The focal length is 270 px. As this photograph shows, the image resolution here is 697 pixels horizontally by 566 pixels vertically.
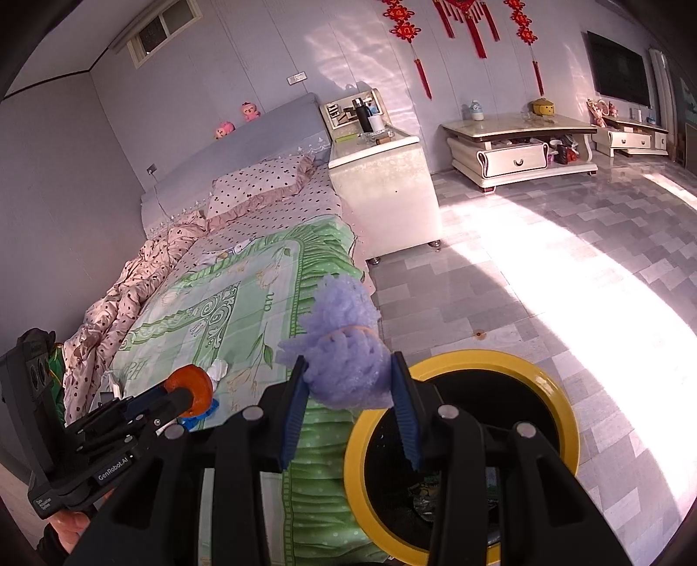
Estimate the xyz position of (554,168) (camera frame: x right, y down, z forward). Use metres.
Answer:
(1.597, -0.993, 1.432)

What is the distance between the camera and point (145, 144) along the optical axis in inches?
71.03

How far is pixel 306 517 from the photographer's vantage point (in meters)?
0.247

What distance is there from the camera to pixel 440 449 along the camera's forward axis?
6.6 cm

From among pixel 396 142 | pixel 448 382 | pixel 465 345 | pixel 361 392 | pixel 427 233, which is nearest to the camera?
pixel 361 392

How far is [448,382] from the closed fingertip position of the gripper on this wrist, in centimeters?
25.5

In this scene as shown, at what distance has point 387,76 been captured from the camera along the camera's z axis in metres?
1.628

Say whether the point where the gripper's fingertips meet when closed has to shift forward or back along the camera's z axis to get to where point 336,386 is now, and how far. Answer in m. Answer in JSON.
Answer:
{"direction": "back", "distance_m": 0.023}

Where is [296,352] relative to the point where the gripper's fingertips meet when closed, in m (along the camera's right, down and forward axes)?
(-0.027, -0.009, 0.002)

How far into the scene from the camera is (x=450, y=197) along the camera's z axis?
1776 millimetres

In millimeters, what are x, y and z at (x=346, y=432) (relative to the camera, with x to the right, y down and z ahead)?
(-3, 196, 352)

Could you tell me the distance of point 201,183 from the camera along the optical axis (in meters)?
1.865

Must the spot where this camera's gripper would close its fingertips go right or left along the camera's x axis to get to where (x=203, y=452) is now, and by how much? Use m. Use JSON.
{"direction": "left", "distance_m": 0.045}

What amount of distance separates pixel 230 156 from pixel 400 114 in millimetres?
1455

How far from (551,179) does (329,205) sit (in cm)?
184.8

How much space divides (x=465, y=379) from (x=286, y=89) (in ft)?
7.817

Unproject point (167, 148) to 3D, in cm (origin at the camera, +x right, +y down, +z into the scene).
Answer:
(-178.0, -146.6, 188.6)

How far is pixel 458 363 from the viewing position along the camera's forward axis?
0.319 metres

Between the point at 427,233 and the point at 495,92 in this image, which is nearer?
the point at 427,233

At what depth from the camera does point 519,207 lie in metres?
1.402

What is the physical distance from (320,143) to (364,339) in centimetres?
195.0

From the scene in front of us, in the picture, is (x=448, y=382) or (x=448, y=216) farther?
(x=448, y=216)

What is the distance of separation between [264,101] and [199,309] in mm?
1964

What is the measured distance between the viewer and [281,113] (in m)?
1.686

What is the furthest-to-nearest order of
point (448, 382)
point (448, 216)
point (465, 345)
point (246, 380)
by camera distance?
1. point (448, 216)
2. point (465, 345)
3. point (246, 380)
4. point (448, 382)

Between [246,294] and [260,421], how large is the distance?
0.670 m
